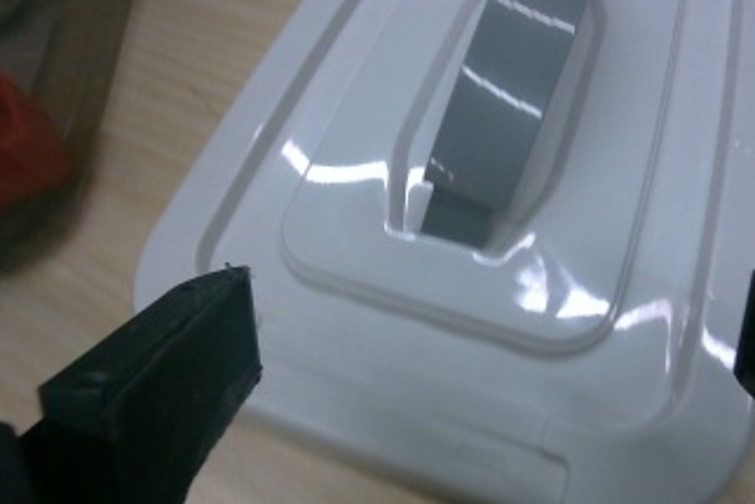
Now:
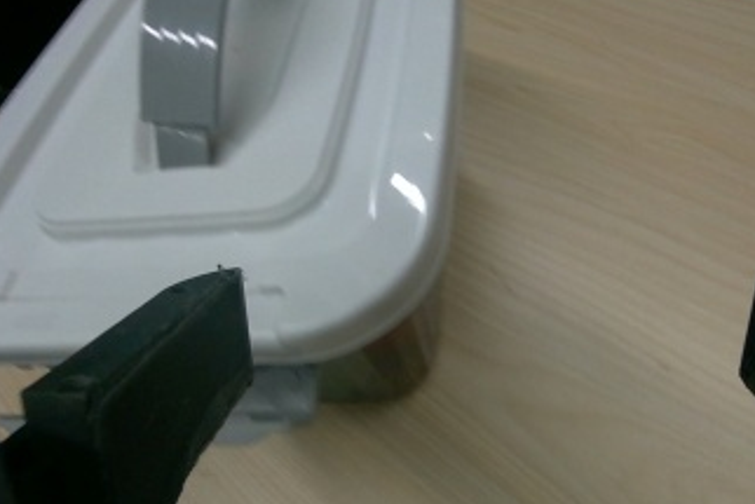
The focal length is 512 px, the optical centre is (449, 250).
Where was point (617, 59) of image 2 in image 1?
out of view
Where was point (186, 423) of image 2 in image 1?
on the gripper
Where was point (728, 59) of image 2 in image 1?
out of view
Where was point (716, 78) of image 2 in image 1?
out of view
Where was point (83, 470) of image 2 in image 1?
on the gripper
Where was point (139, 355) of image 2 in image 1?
on the gripper
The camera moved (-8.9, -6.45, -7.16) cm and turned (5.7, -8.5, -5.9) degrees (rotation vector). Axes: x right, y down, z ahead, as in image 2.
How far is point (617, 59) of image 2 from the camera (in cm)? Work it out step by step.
Match in image 1: out of view, so can't triangulate
Estimated depth ≈ 36.4 cm
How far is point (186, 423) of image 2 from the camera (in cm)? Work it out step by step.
Match in image 1: it moves with the camera, so can't triangulate
Estimated depth ≈ 6.7 cm
